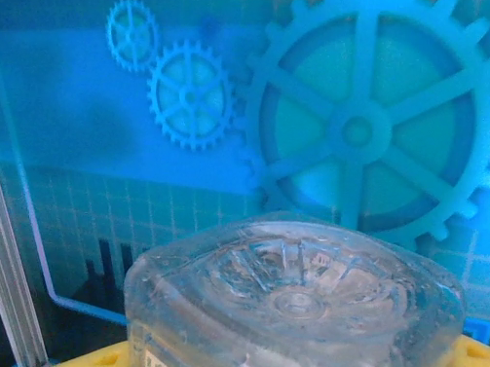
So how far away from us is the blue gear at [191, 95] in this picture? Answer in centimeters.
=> 45.6
